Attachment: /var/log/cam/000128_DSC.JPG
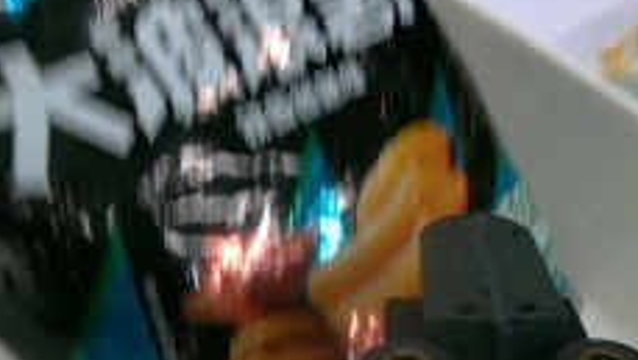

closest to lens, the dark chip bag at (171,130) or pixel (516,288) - Pixel (516,288).
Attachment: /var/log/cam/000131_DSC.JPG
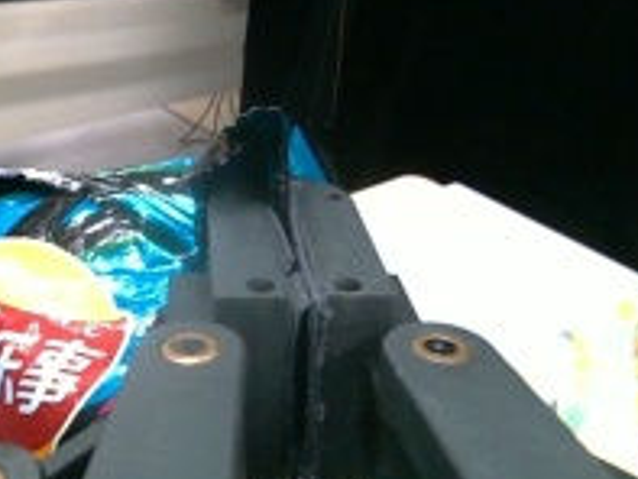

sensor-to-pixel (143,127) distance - 210.0cm.
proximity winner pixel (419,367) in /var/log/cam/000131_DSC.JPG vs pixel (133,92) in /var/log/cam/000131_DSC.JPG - Pixel (419,367) in /var/log/cam/000131_DSC.JPG.
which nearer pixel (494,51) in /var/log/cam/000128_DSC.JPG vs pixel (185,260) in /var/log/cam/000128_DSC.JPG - Pixel (185,260) in /var/log/cam/000128_DSC.JPG.
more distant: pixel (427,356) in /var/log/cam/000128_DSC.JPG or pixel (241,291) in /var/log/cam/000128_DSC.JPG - Pixel (241,291) in /var/log/cam/000128_DSC.JPG.
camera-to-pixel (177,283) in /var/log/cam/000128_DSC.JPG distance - 12.7cm.
